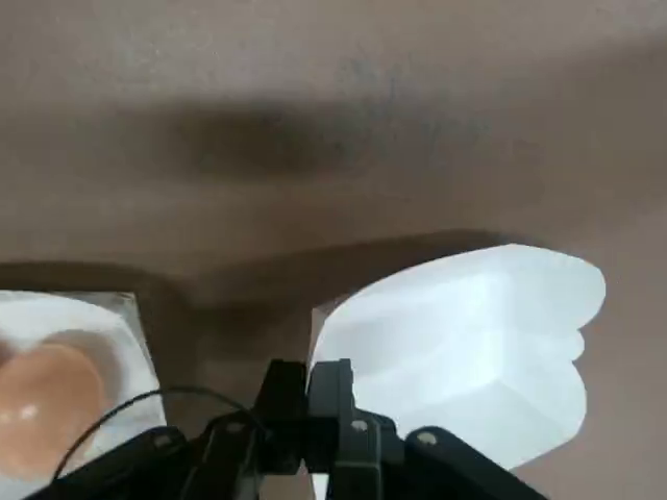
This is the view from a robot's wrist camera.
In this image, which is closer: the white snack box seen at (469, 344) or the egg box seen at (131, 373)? the egg box
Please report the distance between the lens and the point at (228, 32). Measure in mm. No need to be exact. about 151 mm
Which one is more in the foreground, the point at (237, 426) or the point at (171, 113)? the point at (237, 426)
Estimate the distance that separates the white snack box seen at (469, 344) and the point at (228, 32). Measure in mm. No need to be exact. about 195 mm
